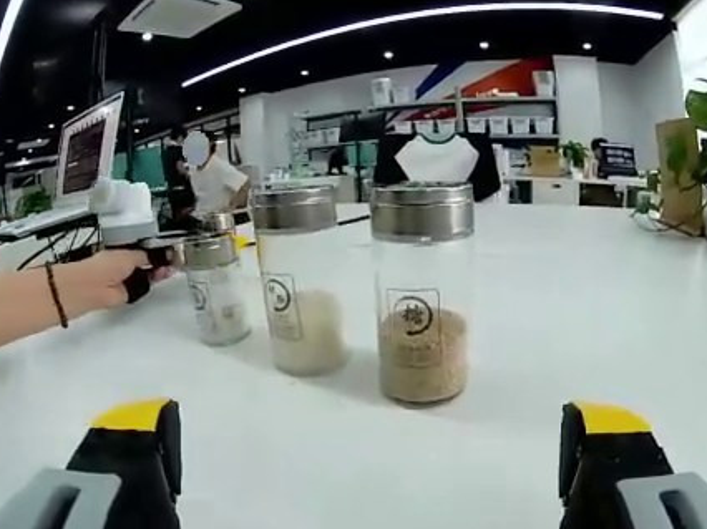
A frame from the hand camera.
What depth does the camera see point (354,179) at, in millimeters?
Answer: Depth: 4365 mm.
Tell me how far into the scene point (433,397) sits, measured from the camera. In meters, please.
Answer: 0.183 m.
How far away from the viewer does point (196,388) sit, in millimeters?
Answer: About 211 mm from the camera.
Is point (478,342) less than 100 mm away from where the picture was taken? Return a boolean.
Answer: False
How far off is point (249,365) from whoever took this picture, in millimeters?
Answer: Point (249,365) sits about 241 mm away.
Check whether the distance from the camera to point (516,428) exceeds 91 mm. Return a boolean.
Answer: True
